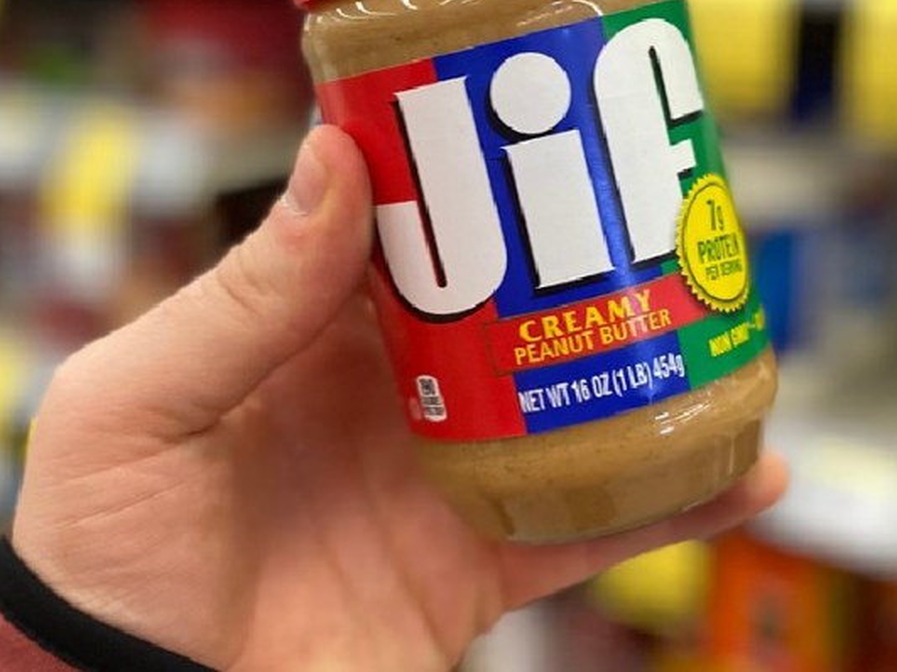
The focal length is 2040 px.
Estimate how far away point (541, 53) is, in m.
0.37
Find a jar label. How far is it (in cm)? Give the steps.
Pixel: (551, 227)
Opposite edges: (512, 39), (592, 419)
Size in pixels = sqrt((592 - 512)^2 + (419 - 39)^2) = 388 px
True size: about 7.1 cm
Depth = focal length * true size / size in pixels = 2040 * 7.1 / 388 = 37.3 cm
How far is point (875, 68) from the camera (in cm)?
49.9
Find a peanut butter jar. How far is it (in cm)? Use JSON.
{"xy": [536, 173], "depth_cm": 37.0}
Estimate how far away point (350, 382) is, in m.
0.47
